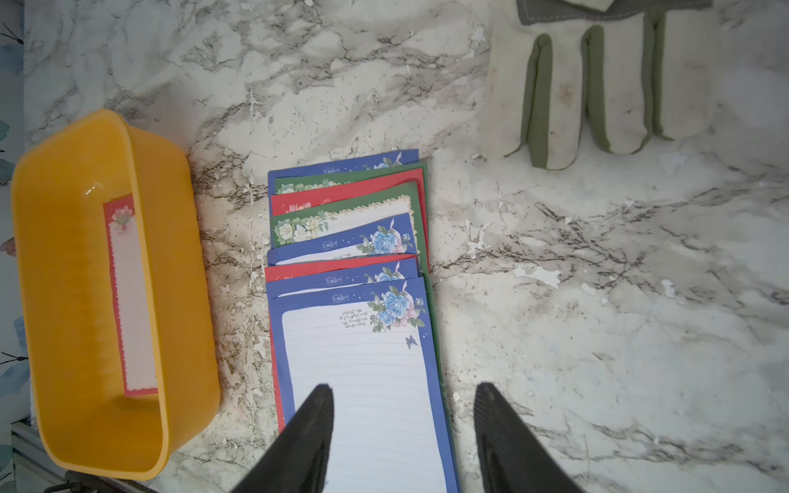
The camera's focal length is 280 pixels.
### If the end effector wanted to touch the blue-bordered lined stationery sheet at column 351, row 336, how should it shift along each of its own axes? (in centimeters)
4.5 cm to the left, 10.6 cm down and 14.0 cm forward.

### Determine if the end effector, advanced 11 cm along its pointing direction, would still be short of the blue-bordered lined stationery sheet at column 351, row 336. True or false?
True.

